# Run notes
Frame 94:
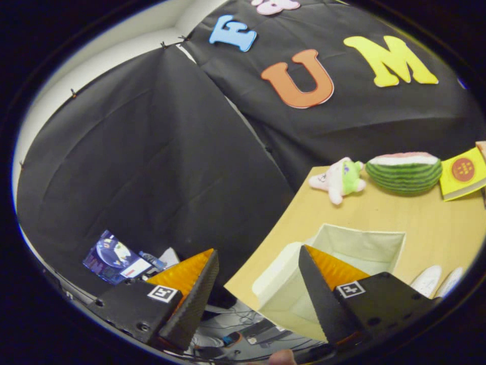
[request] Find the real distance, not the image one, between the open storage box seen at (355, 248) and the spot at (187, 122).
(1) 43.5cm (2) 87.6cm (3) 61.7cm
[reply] 2
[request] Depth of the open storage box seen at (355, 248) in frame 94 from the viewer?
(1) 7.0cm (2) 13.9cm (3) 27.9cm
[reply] 3
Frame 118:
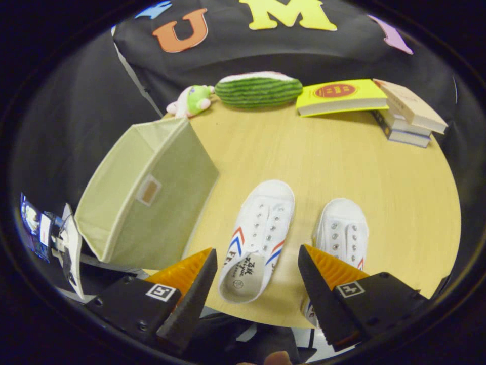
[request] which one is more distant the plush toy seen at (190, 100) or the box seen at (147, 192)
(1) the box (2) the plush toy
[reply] 2
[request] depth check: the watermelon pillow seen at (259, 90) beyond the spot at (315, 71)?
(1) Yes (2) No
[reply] 2
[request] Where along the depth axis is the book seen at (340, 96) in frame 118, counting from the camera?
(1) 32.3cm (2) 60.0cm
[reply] 1
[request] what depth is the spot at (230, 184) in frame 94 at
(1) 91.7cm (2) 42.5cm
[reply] 1
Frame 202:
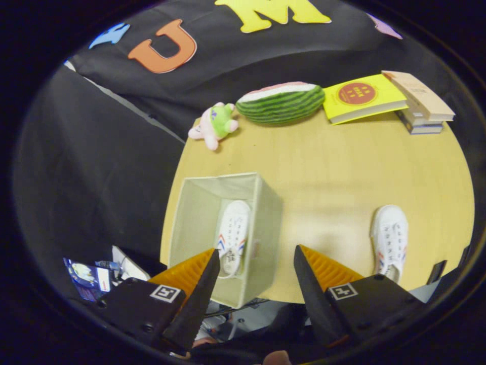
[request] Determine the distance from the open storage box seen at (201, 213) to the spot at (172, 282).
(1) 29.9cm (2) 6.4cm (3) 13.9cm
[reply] 1
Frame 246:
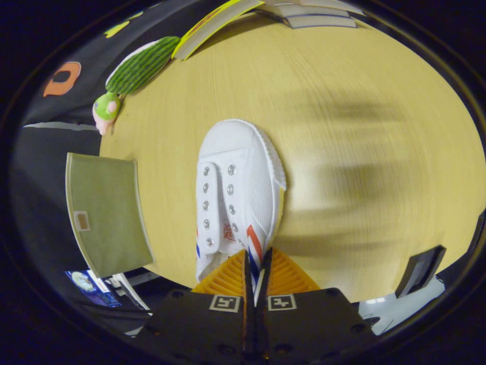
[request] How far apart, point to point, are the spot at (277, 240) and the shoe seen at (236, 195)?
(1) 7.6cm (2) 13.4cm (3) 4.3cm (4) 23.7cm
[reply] 1
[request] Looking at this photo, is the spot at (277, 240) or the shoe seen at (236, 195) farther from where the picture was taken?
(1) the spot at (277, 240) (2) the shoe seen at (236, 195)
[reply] 1
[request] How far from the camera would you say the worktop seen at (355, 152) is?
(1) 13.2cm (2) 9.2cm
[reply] 1
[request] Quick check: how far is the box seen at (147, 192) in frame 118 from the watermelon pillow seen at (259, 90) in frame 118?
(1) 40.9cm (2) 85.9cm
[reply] 1
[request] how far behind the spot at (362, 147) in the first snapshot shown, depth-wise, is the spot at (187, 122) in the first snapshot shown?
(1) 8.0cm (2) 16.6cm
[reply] 2
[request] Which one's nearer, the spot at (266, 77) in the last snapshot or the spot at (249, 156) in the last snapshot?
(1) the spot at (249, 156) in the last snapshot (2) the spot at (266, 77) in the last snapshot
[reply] 1
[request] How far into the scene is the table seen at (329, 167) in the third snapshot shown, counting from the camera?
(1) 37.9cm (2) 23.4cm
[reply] 1
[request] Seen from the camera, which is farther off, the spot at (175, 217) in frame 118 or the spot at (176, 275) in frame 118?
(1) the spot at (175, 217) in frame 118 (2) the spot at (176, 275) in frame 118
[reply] 1
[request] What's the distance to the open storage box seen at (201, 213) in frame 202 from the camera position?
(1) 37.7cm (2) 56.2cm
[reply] 1
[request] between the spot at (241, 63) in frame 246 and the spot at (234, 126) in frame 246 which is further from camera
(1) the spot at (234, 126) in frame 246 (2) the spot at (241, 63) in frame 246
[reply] 2
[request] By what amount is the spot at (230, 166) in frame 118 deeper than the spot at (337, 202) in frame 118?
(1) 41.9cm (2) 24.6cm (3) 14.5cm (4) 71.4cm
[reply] 3
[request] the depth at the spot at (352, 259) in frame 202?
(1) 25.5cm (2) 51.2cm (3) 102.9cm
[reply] 1
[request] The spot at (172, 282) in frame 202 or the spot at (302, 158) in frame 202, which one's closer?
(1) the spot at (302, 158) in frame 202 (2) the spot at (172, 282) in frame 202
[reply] 2
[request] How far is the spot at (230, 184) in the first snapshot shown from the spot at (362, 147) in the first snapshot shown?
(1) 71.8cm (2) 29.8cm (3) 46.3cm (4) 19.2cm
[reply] 1
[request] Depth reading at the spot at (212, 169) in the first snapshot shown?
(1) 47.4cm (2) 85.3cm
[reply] 2
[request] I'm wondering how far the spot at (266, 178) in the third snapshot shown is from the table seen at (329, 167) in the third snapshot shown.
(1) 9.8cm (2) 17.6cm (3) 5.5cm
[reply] 2
